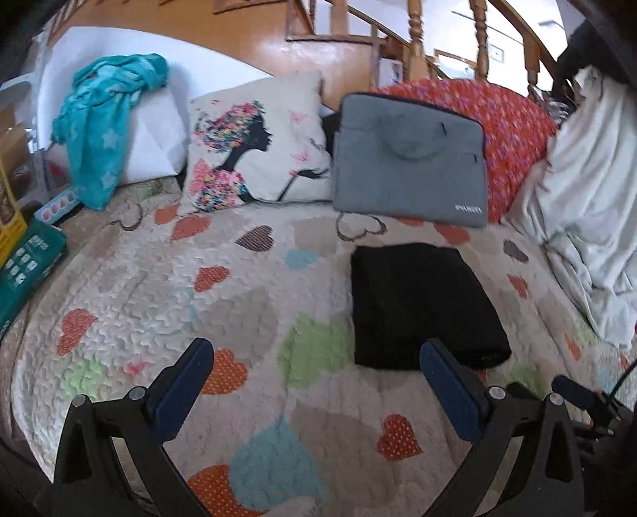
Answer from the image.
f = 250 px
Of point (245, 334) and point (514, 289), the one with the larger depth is point (514, 289).
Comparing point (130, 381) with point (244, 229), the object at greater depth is point (244, 229).
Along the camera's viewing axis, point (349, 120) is 46.3 centimetres out.
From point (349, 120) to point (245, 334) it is 47.1 centimetres.
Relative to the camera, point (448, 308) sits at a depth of 24.4 centimetres.
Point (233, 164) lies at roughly 47.9 centimetres from the camera.
